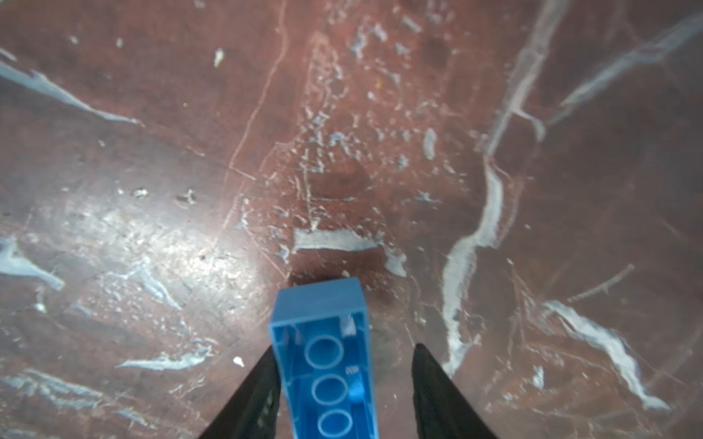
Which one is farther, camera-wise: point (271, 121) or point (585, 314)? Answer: Point (585, 314).
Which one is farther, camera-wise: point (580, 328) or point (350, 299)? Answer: Point (580, 328).
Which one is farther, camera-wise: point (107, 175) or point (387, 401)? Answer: Point (387, 401).
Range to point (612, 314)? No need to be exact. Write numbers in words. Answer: Five inches.
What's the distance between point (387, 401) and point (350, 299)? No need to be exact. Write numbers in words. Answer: Three inches.
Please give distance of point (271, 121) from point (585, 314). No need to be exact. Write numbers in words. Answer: Seven inches.
